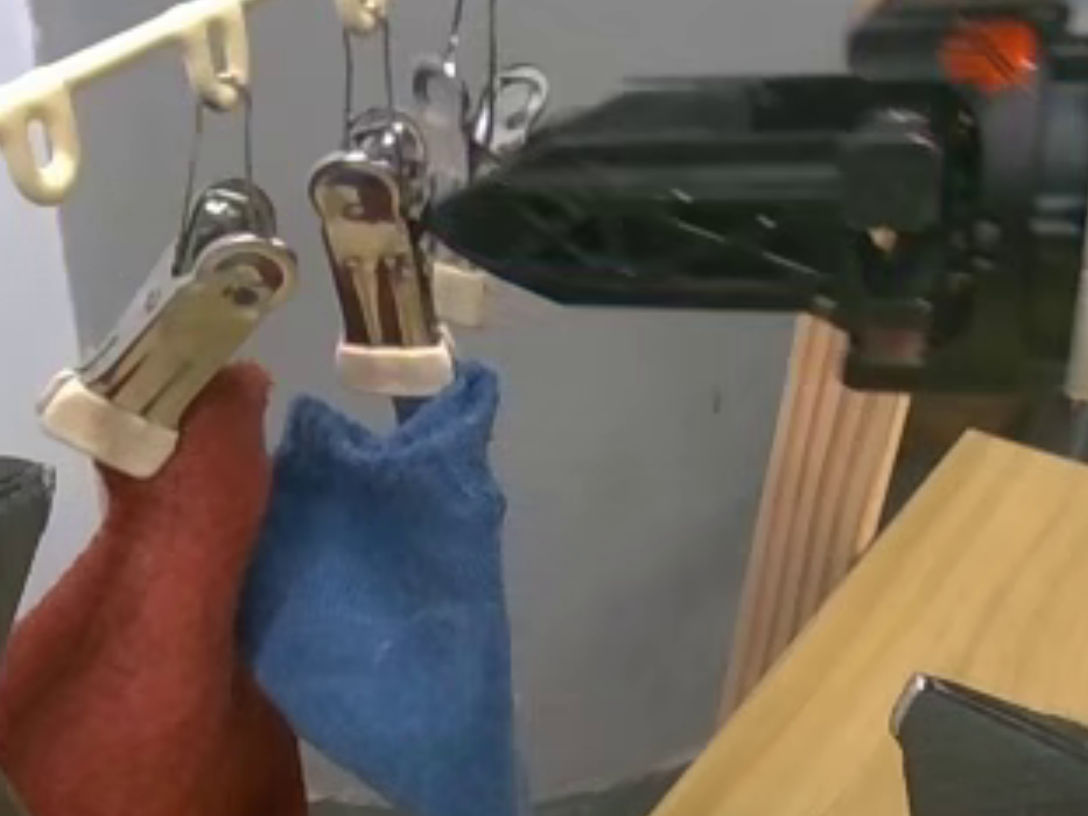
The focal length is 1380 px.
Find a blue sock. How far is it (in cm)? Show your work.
Position in the image: (372, 590)
Edge pixels: (247, 648), (509, 630)
Span in the image = sqrt((509 - 247)**2 + (648 - 630)**2) = 263 px
Actual span ~ 4.6 cm
Distance from the camera = focal length * actual span / span in the image = 1380 * 4.6 / 263 = 24.1 cm
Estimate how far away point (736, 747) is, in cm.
45.0
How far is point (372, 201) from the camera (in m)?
0.211
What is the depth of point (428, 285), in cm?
21.9
